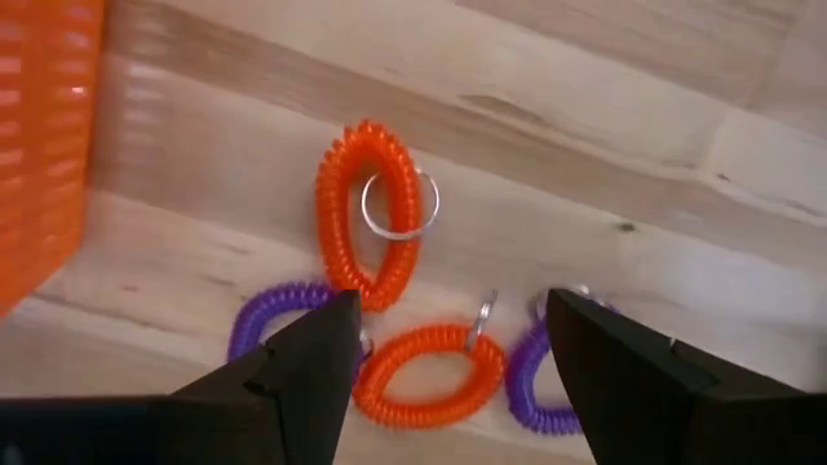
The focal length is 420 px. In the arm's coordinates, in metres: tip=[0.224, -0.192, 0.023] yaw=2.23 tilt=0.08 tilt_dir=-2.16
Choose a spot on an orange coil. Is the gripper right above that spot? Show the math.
Orange coil: pixel (368, 213)
Going straight down, the gripper lands at: (454, 256)
Offset right in the image ≈ -0.028 m
Offset up in the image ≈ 0.016 m
Image right, in the arm's axes = (cos(yaw), sin(yaw)) = (cos(2.23), sin(2.23)) = (-0.612, 0.790)
Image up, in the arm's axes = (-sin(yaw), cos(yaw)) = (-0.790, -0.612)
Move = offset right × image right + offset up × image up = -0.028 × (-0.612, 0.790) + 0.016 × (-0.790, -0.612) = (0.004, -0.032) m
New position = tip + move = (0.224, -0.192) + (0.004, -0.032) = (0.228, -0.224) m
Length of the move = √(0.004² + (-0.032)²) = 0.032 m
Lined up (within 0.02 m)? 0.032 ≥ 0.02, so no
